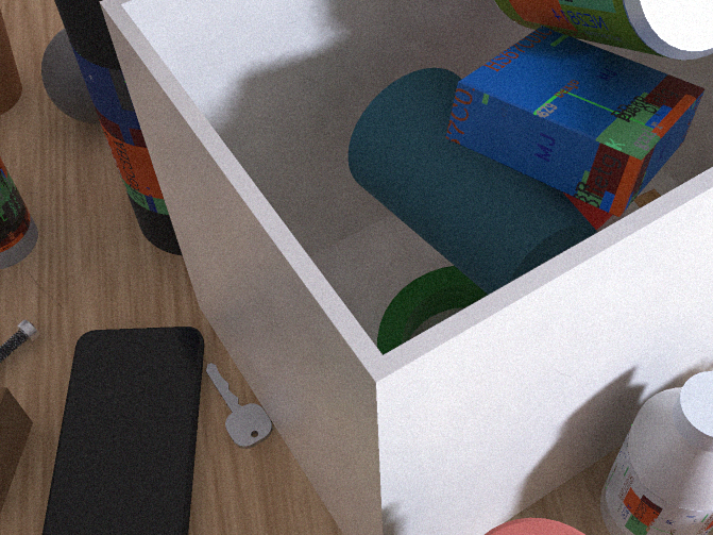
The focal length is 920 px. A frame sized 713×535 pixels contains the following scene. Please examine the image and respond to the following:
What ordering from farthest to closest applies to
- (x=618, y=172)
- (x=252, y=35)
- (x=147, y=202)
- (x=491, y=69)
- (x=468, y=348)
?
(x=147, y=202), (x=252, y=35), (x=491, y=69), (x=618, y=172), (x=468, y=348)

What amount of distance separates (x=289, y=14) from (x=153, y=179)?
0.461ft

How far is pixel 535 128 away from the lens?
0.353m

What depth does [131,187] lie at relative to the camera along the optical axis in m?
0.526

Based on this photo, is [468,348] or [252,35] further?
[252,35]

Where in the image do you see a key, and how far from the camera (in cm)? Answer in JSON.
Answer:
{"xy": [241, 416], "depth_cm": 49.5}

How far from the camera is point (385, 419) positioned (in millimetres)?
283

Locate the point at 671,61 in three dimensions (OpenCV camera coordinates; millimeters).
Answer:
(182, -119, 531)

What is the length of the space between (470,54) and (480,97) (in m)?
0.151

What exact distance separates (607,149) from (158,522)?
11.09 inches

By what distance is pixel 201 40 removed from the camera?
39.4cm

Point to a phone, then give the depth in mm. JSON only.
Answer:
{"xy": [124, 463], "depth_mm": 477}

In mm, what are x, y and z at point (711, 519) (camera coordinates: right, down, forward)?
(155, 110, 401)

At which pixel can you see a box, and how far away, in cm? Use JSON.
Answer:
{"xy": [574, 117], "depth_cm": 35.1}

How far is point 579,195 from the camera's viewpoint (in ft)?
1.167

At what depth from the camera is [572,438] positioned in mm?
419

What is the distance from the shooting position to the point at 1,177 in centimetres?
52.3

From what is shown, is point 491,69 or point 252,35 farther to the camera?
point 252,35

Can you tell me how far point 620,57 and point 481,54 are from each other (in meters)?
0.121

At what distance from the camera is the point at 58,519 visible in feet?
1.514
